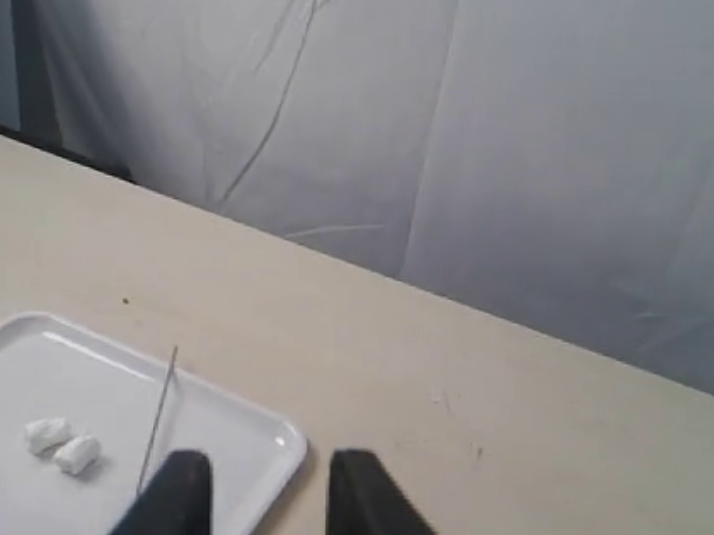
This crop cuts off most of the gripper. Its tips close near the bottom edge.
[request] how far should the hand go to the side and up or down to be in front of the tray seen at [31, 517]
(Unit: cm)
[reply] Left 14.2 cm and down 23.3 cm
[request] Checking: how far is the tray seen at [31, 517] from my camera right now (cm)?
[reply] ~50.4 cm
